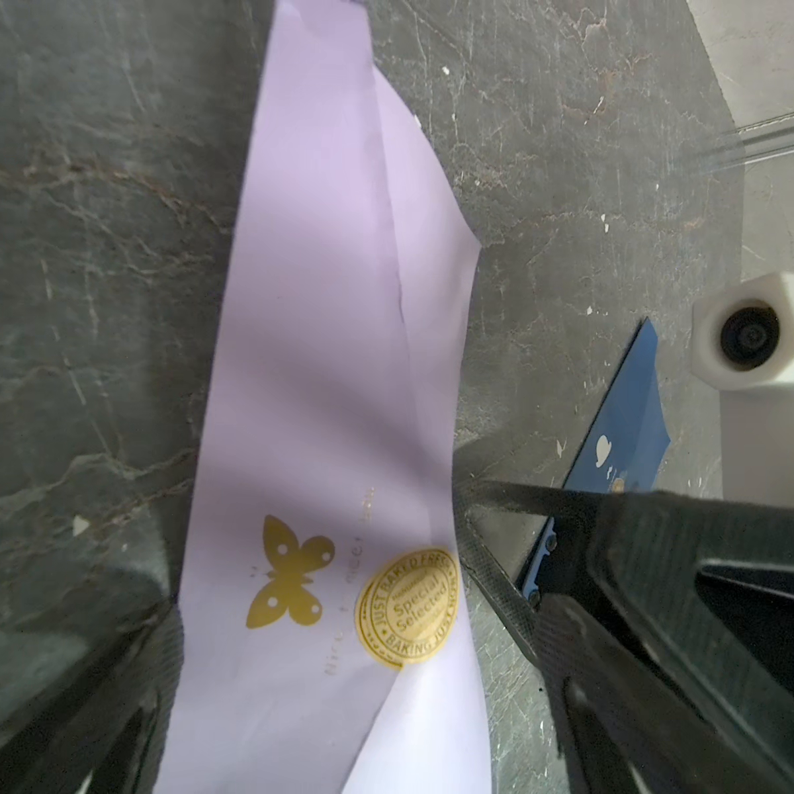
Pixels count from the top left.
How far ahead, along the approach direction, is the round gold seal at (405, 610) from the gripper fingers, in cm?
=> 3.0
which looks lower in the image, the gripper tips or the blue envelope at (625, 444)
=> The gripper tips
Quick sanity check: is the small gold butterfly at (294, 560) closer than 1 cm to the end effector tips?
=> No
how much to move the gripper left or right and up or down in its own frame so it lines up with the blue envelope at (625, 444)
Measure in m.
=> right: 0.170, then down: 0.077
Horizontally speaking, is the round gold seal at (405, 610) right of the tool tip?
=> Yes
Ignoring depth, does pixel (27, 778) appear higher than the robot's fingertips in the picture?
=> No
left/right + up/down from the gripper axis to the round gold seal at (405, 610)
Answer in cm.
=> right: 1.3, then down: 3.3
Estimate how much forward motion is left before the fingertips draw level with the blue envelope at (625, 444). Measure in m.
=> 0.176
